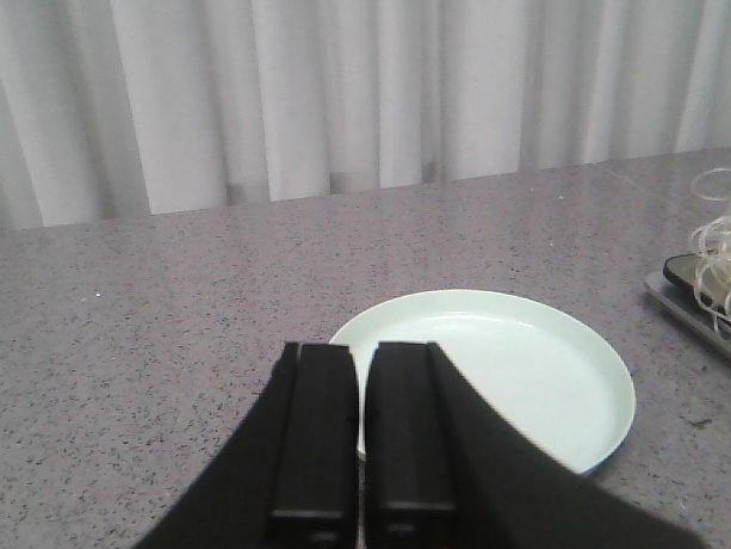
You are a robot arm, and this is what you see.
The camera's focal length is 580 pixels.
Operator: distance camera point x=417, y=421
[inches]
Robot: 3.6 inches
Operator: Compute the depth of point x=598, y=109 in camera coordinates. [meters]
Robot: 0.717 meters
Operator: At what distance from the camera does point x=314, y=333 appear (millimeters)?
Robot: 442 millimeters
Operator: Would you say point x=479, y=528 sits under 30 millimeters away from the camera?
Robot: no
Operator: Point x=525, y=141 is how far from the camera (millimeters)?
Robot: 737 millimeters
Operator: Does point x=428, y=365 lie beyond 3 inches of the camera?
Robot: yes
